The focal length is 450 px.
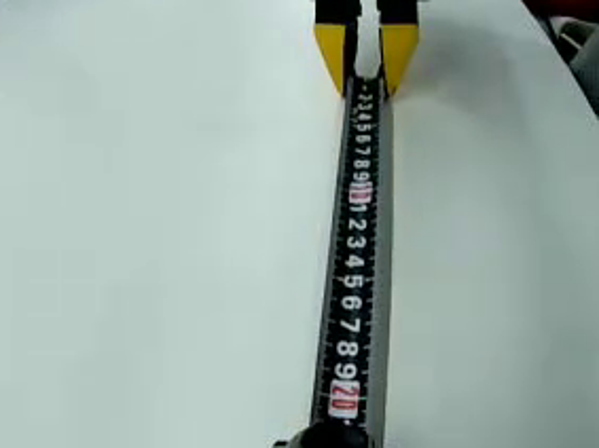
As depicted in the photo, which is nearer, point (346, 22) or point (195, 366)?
point (195, 366)

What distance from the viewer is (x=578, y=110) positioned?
27.0cm

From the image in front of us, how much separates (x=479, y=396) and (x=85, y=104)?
36.3cm

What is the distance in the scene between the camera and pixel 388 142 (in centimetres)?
25.2

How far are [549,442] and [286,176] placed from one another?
7.28 inches

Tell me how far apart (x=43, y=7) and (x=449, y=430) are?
89.5 centimetres

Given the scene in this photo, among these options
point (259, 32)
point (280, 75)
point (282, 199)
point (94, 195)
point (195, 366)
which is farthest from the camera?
point (259, 32)

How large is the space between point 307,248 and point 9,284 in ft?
0.59

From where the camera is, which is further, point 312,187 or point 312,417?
point 312,187

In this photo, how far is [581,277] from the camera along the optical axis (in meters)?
0.18

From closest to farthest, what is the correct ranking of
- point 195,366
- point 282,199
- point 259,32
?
point 195,366
point 282,199
point 259,32

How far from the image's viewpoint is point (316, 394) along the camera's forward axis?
0.532 ft

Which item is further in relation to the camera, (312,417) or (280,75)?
(280,75)

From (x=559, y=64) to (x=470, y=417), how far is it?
0.30m

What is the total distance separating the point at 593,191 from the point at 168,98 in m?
0.29

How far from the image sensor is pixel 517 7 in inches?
15.36

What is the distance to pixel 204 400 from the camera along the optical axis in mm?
169

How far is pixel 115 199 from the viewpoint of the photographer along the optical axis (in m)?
0.26

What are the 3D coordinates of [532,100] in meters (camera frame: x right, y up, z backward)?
(0.159, 0.095, -0.279)

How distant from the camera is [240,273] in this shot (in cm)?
20.8

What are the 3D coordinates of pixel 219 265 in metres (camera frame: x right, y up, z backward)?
(-0.039, -0.019, -0.213)

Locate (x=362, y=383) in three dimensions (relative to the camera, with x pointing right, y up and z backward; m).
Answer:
(0.024, -0.060, -0.160)

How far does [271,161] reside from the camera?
25.7cm
